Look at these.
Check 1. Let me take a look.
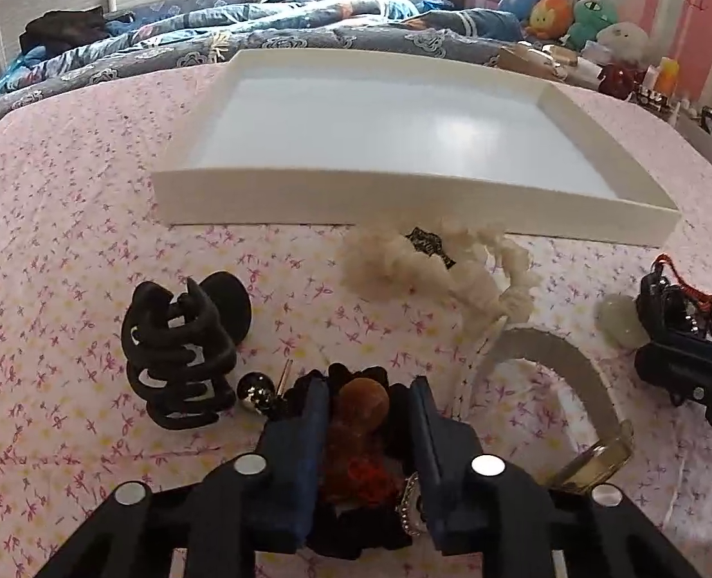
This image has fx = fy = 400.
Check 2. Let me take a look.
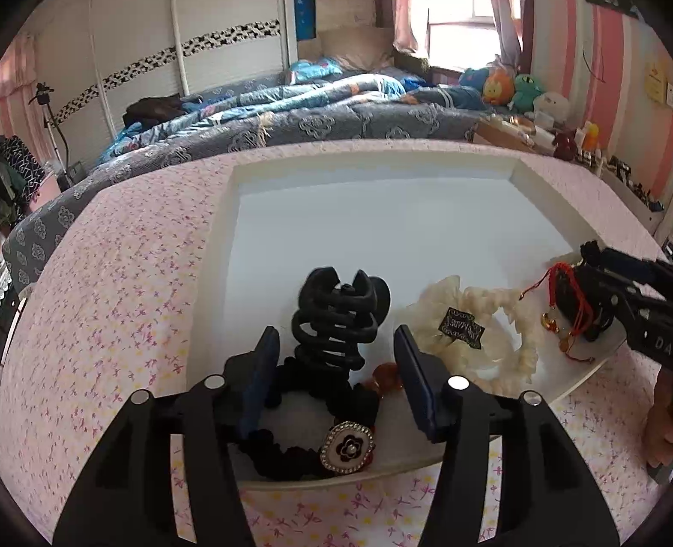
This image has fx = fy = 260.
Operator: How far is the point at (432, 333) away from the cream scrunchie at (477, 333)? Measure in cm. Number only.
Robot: 2.4
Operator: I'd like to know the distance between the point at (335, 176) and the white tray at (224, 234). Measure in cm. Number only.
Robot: 12.3
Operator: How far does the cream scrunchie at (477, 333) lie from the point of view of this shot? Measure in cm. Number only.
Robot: 12.0
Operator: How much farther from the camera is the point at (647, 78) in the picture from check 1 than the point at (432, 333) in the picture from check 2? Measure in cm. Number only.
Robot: 50.9
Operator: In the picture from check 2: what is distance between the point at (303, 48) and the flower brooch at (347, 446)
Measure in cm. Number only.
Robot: 271.3
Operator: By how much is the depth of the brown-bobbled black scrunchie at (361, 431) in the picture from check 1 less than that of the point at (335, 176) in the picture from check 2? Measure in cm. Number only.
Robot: 13.7
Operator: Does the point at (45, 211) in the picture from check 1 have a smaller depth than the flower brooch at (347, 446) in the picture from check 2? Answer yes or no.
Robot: No.
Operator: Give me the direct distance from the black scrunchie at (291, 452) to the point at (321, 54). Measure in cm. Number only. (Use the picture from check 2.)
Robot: 266.3
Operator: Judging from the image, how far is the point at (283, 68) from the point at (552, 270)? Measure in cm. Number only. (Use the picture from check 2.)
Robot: 256.7
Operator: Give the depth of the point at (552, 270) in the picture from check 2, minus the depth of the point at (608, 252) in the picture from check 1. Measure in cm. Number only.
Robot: -7.8
